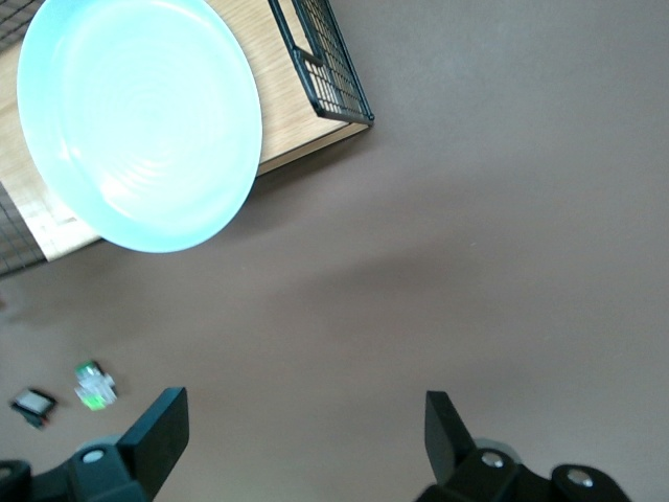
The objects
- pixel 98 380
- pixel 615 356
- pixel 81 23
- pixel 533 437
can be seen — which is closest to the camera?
pixel 81 23

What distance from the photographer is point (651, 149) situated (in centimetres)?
38.3

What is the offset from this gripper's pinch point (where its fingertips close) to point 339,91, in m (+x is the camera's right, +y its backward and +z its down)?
(0.012, -0.117, -0.172)

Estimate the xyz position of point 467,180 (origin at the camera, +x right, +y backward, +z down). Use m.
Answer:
(0.137, -0.423, -0.076)

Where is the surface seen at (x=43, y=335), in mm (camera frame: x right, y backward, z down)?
(-438, -598, 123)

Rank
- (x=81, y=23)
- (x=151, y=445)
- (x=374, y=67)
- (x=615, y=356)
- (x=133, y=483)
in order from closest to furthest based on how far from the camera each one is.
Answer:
(x=133, y=483) → (x=151, y=445) → (x=81, y=23) → (x=374, y=67) → (x=615, y=356)

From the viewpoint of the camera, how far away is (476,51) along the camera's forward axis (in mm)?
388

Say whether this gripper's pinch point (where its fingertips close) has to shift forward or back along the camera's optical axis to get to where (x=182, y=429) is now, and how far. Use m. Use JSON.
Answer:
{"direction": "back", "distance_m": 0.018}

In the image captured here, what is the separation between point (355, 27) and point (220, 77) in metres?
0.19

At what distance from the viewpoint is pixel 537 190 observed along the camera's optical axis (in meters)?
0.41

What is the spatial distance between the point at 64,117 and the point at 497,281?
1.411ft

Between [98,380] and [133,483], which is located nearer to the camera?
[133,483]

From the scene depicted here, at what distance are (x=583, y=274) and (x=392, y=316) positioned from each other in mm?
211

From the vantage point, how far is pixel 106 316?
565 millimetres

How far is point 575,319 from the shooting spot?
0.44 m

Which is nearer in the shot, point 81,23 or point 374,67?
point 81,23

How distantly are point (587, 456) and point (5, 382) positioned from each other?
0.85 metres

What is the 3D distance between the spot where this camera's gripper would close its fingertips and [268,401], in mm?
424

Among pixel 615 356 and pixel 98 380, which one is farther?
pixel 98 380

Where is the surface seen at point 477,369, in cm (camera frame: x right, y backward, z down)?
(16.7, -48.2, 14.0)

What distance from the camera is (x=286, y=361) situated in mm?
529

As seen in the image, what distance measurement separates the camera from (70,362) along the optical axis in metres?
0.60

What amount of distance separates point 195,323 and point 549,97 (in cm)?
48.8

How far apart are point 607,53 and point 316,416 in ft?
1.71

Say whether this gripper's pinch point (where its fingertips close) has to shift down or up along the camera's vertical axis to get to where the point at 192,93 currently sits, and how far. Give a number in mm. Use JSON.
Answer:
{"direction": "up", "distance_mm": 171}

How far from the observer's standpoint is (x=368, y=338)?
1.628 ft

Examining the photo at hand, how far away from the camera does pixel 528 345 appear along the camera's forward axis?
46.2 centimetres
